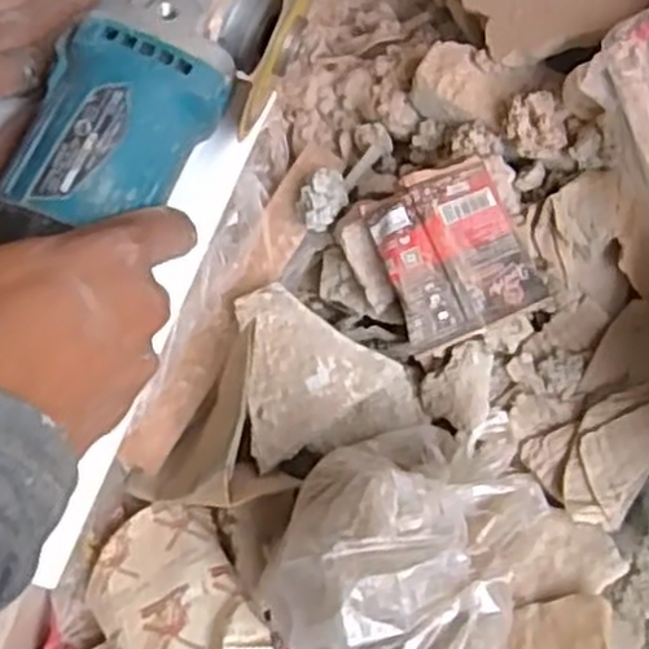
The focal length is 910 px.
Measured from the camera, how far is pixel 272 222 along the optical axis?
2.051 feet

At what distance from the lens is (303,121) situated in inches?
26.85

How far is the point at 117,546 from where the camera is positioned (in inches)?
22.03

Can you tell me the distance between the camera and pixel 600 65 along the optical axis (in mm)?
504

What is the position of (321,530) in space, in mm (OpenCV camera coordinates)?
(1, 96, 449)

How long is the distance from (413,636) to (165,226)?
221mm

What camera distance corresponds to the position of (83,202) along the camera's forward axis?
1.208 feet

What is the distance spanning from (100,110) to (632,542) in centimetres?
37.0

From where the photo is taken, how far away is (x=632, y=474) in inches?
20.03

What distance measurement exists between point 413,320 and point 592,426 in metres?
0.125

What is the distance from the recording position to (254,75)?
1.357 feet

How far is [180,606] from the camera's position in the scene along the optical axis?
20.64 inches

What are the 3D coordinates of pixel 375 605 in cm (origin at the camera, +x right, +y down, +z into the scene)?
(2.5, 12.5, 42.9)

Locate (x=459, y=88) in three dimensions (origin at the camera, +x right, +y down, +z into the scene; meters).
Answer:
(0.089, -0.157, 0.584)

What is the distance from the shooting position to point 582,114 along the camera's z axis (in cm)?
55.0
